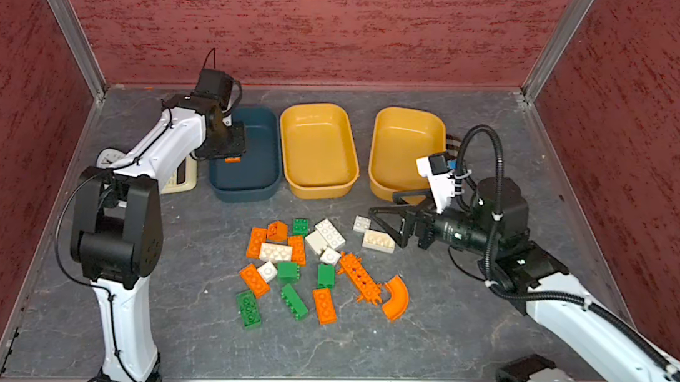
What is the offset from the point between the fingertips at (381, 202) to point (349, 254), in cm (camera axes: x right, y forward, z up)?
-4.0, 13.2, -12.7
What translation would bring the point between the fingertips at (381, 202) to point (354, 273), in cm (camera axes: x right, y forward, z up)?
-3.4, 10.8, -15.8
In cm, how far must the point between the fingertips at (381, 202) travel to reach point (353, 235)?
19.9
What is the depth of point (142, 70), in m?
1.240
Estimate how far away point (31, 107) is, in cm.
96.5
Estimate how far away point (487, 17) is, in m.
1.116
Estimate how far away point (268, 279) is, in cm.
89.4
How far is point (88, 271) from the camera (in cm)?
55.2
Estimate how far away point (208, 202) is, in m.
1.013
